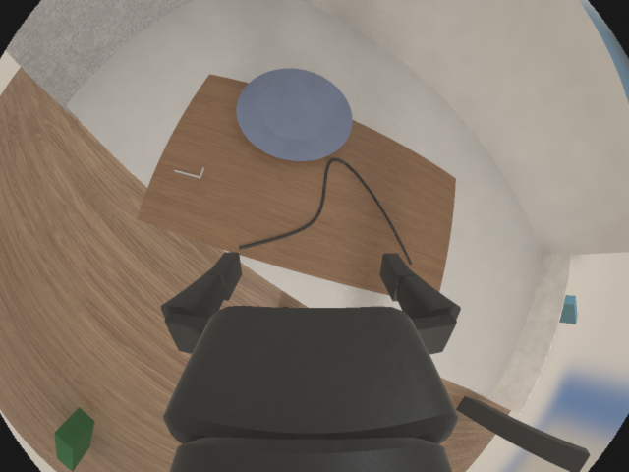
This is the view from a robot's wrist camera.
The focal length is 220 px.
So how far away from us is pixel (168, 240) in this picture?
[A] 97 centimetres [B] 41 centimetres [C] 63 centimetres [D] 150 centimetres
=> A
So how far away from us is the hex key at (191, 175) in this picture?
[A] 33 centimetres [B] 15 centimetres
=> A
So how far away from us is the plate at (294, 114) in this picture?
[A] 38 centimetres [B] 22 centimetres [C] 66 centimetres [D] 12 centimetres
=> A
